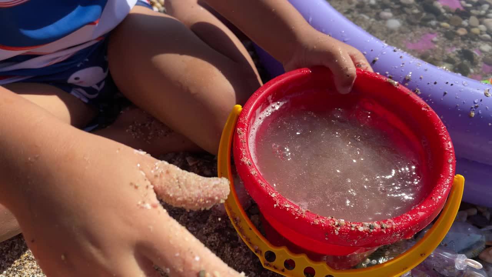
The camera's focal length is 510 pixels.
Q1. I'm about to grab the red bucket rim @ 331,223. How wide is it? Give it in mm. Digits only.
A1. 165

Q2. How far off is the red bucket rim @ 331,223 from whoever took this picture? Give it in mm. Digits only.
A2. 383

